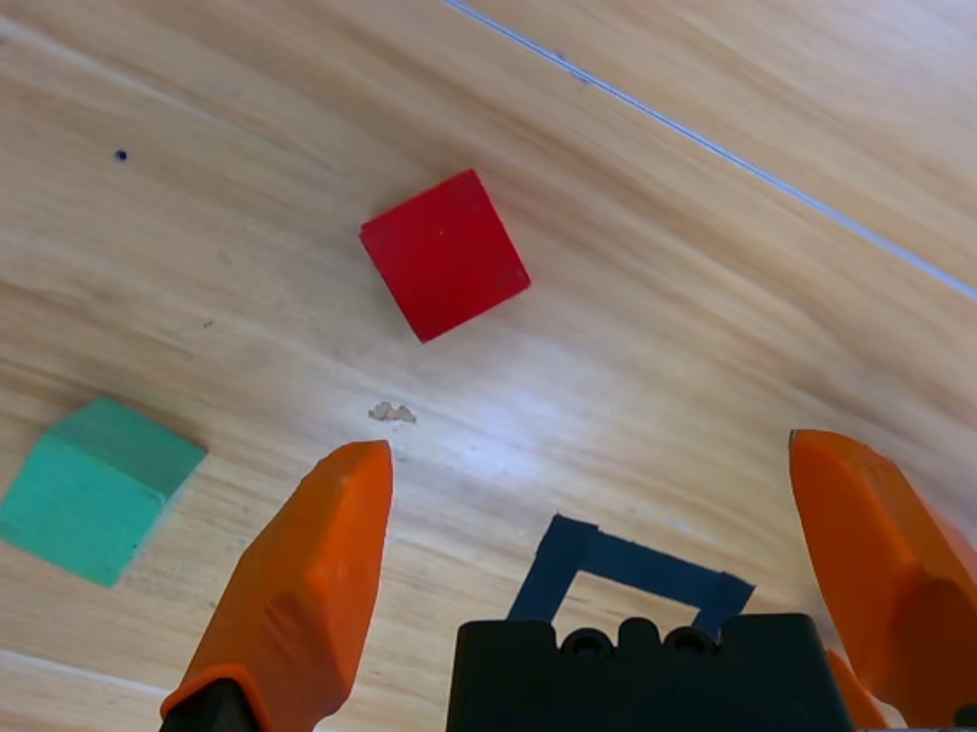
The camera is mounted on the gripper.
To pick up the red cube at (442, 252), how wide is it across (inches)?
1.5 in.

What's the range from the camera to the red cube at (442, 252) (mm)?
208 mm.

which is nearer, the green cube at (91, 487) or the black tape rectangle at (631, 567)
The green cube.

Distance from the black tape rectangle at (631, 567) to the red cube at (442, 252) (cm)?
16.2 cm.

